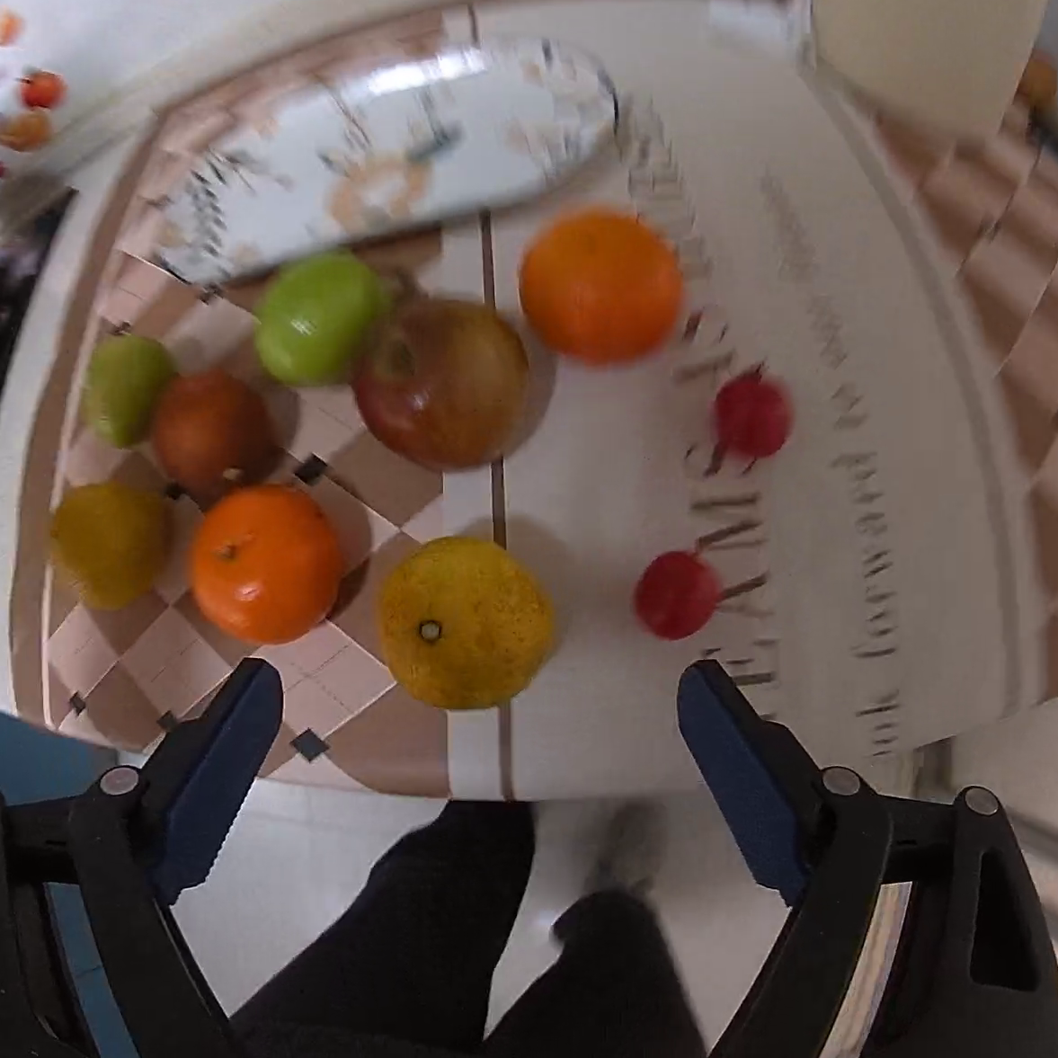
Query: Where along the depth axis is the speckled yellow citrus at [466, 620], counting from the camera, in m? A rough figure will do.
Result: 0.16 m.
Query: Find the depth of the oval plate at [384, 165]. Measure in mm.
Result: 262 mm.
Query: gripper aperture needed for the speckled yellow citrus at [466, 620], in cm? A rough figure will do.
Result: 5 cm.
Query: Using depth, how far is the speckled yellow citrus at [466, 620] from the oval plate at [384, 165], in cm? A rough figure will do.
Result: 25 cm.
